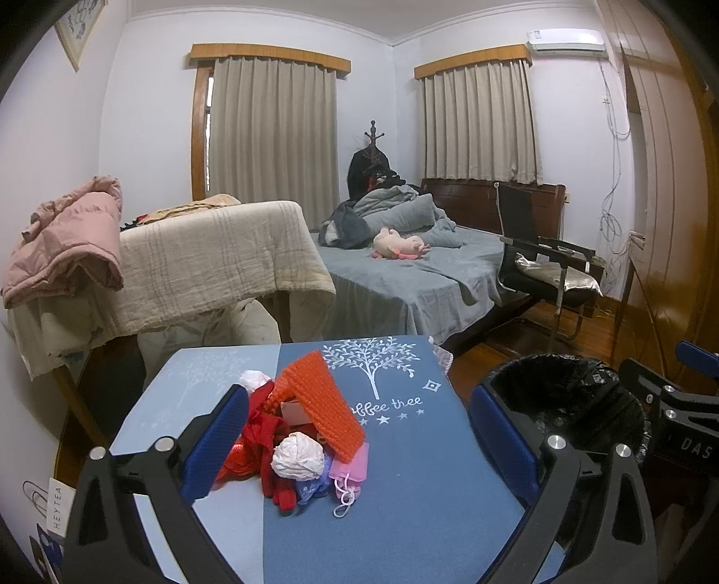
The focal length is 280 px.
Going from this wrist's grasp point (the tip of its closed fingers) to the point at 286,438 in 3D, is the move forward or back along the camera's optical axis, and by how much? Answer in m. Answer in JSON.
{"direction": "forward", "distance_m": 0.135}

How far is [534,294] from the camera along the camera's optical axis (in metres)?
1.210

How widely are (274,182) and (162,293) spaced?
7.538 feet

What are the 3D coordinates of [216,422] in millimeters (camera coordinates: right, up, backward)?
(-52, -42, -83)

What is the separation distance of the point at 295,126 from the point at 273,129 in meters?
0.258

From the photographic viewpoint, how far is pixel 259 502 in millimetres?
246

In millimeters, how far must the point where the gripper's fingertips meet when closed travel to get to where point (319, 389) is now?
190

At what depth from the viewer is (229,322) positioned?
5.873 ft

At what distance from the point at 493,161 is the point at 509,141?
0.987 feet

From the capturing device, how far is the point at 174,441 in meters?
0.065

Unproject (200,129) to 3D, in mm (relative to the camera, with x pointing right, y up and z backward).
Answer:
(-1535, 1698, -1904)

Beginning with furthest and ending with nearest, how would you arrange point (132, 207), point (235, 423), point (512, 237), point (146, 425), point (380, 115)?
1. point (380, 115)
2. point (132, 207)
3. point (512, 237)
4. point (146, 425)
5. point (235, 423)

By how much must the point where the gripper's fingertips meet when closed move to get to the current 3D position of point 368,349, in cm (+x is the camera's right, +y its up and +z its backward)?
(1.7, -5.5, -43.2)

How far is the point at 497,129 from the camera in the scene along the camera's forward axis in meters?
2.109

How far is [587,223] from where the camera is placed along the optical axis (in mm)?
1778

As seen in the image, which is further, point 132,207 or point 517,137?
point 517,137

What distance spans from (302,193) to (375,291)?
2.129 meters

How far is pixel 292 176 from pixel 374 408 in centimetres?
279.5

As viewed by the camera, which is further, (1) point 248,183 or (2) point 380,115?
(2) point 380,115

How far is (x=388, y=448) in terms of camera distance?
0.332 metres

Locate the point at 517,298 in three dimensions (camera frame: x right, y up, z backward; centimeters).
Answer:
(103.0, 5.1, -158.8)

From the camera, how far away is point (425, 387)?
441mm

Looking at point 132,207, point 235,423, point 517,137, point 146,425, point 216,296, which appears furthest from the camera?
point 517,137

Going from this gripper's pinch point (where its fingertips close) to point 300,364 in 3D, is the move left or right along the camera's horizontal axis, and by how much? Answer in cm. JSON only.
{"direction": "left", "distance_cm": 6.6}

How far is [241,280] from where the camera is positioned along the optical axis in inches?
29.52

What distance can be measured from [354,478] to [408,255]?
1.248 m

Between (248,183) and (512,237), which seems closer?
(512,237)
